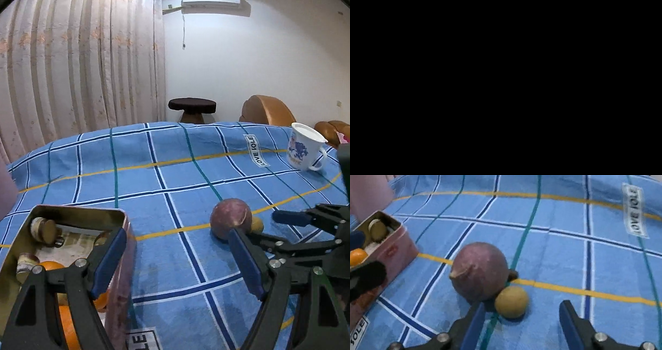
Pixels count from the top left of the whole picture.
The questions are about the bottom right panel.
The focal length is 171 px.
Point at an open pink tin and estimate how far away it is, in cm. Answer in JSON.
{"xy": [394, 249], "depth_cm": 16.4}
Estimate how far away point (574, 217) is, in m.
0.22
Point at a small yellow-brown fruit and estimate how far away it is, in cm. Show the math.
Location: (511, 302)
Endpoints: (505, 318), (518, 286)
Size in the image = √((518 − 505)² + (318 − 286)²) = 35 px
Real size ≈ 2.8 cm
Distance from the camera = focal length × real size ÷ size in the image = 171 × 2.8 ÷ 35 = 13.7 cm
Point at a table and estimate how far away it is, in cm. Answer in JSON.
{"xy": [581, 244], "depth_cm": 18.7}
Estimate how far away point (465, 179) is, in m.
0.30
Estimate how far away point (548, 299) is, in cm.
14.3
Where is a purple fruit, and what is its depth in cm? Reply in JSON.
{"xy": [478, 270], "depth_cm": 12.0}
